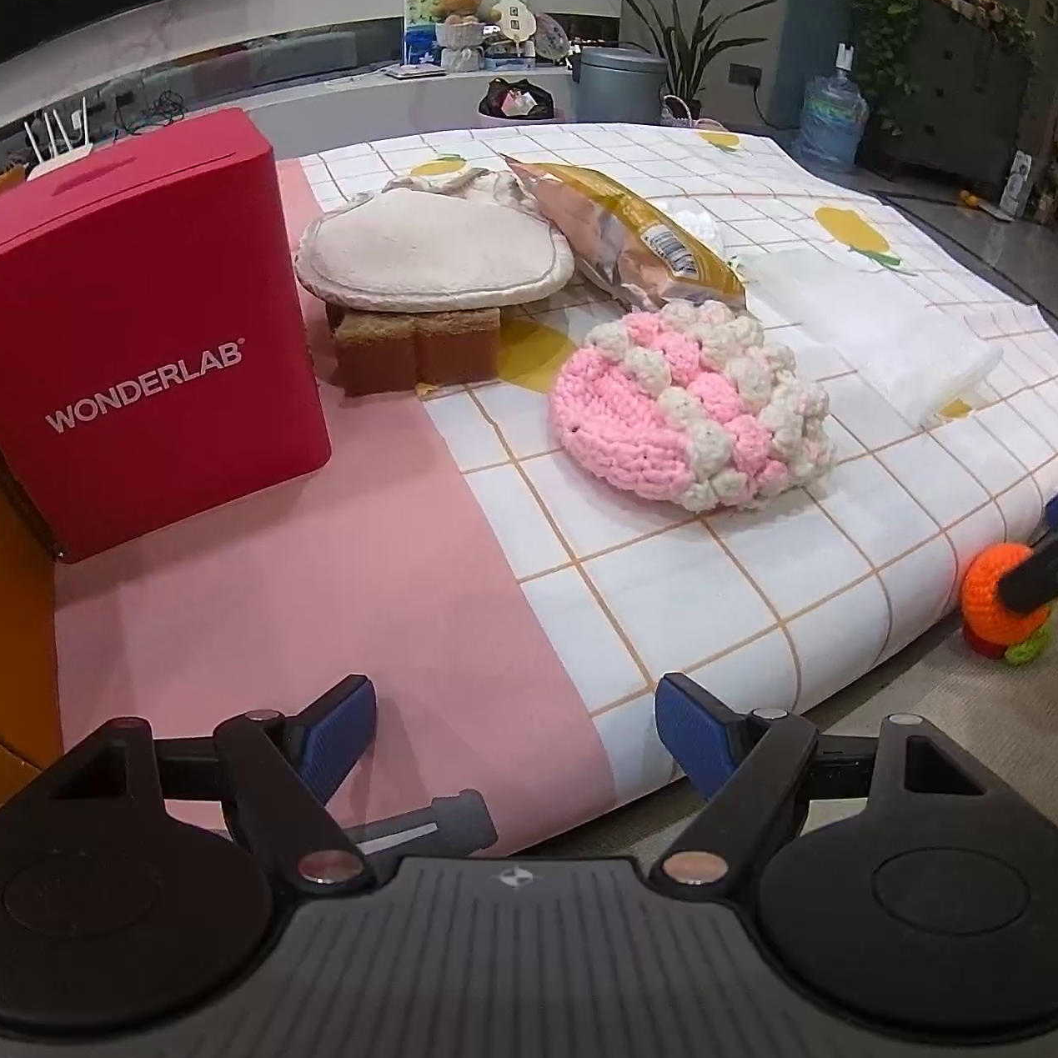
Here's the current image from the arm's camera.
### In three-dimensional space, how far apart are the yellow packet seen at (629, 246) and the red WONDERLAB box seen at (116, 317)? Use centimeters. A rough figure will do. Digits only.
22

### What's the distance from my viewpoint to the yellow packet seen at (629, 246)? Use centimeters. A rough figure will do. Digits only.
26

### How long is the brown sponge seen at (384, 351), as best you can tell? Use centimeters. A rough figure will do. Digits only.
6

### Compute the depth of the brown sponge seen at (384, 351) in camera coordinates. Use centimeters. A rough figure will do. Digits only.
23

